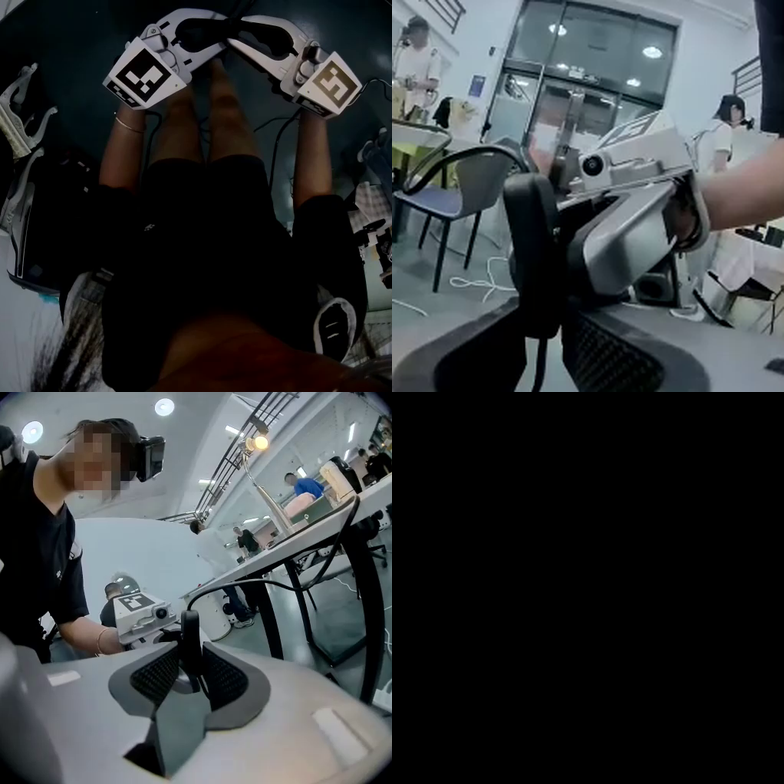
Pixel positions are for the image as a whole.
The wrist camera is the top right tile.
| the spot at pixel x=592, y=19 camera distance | 14.7 ft. |
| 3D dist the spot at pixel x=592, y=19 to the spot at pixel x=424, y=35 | 13.6 ft. |
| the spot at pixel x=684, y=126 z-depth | 14.7 ft. |
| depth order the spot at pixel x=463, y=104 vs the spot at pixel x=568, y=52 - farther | The spot at pixel x=568, y=52. |
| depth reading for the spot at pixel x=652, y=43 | 15.1 ft. |
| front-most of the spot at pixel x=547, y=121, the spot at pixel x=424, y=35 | The spot at pixel x=424, y=35. |
